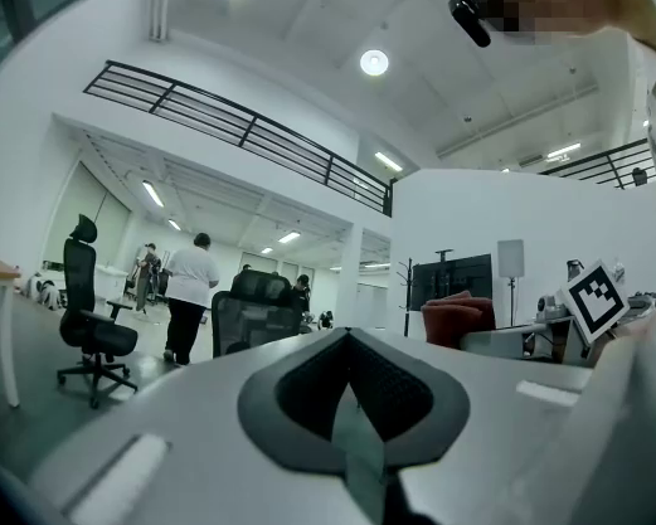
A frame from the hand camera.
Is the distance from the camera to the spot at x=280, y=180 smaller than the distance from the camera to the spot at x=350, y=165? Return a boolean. True
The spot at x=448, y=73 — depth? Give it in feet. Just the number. 8
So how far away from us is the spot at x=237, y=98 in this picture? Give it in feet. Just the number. 8
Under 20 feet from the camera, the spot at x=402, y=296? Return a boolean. True
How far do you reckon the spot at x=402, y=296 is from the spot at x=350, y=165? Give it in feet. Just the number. 9
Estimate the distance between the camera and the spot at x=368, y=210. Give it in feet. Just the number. 11
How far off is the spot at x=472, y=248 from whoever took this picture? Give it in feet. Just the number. 7
